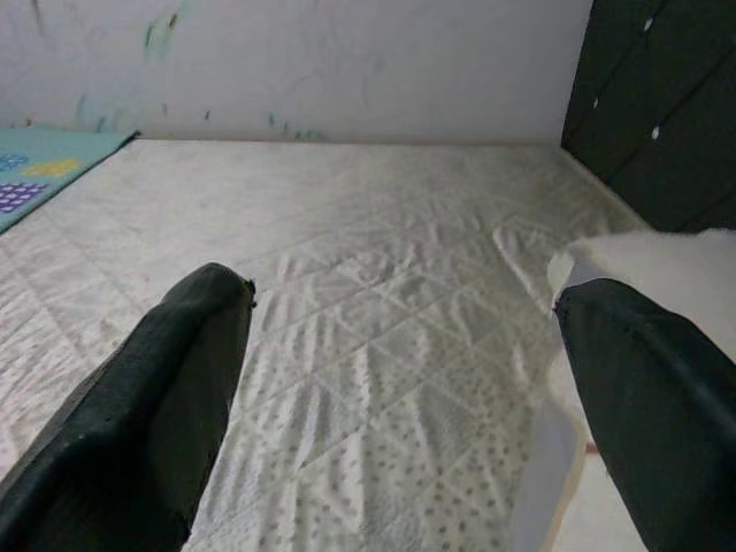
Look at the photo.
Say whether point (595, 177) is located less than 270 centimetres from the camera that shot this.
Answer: Yes.
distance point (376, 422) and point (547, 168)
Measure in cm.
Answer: Roughly 89.7 centimetres in a straight line.
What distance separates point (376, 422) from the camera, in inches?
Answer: I'd say 20.3 inches.
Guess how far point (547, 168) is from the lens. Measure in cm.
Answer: Close to 117.3 centimetres.
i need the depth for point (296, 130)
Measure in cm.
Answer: About 132.4 centimetres.
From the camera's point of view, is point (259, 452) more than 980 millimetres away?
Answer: No.
